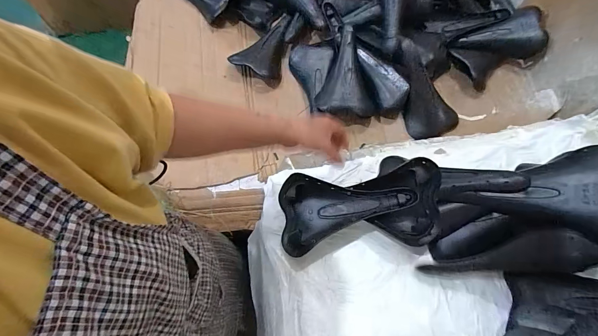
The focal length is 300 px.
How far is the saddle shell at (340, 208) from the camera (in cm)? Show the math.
Edge pixels: (278, 200), (440, 185)
Real span ≈ 30.5 cm
Span in pixels = sqrt((440 - 278)^2 + (200 - 185)^2) = 163 px
Depth = focal length * real span / span in pixels = 300 * 30.5 / 163 = 56.1 cm
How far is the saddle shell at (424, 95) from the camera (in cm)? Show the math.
Edge pixels: (400, 37), (455, 128)
Real span ≈ 26.8 cm
Span in pixels = sqrt((455 - 400)^2 + (128 - 37)^2) = 106 px
Depth = focal length * real span / span in pixels = 300 * 26.8 / 106 = 75.8 cm
